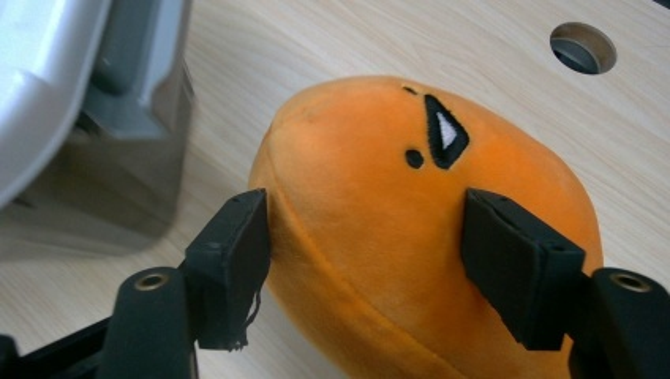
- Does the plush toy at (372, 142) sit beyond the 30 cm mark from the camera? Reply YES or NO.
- NO
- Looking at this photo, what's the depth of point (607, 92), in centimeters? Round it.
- Close to 24 cm.
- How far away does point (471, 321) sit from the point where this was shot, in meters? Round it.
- The camera is 0.09 m from point (471, 321).
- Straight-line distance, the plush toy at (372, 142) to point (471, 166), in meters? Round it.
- About 0.04 m apart.
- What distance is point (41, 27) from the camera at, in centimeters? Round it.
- I'd say 8 cm.
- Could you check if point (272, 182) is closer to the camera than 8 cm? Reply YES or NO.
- NO
